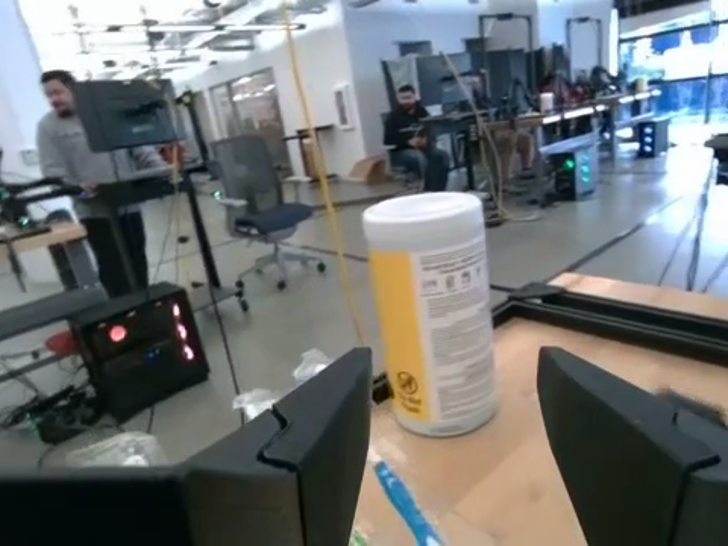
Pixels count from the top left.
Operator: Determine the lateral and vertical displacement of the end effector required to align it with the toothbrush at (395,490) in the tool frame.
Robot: left 1.8 cm and down 16.4 cm
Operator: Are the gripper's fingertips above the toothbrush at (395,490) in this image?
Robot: yes
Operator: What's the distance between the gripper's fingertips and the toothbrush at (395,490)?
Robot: 21.4 cm
